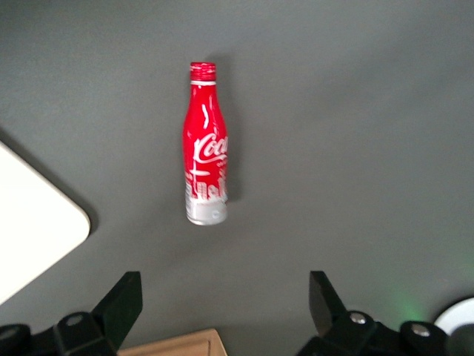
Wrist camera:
From the image, estimate how long the coke bottle really is. (Unit: mm) Return JSON.

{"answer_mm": 185}

How wide does the hand have to open to take the coke bottle? (Unit: mm) Return JSON.

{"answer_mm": 50}

The tray or the coke bottle, farther from camera? Return JSON.

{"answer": "tray"}

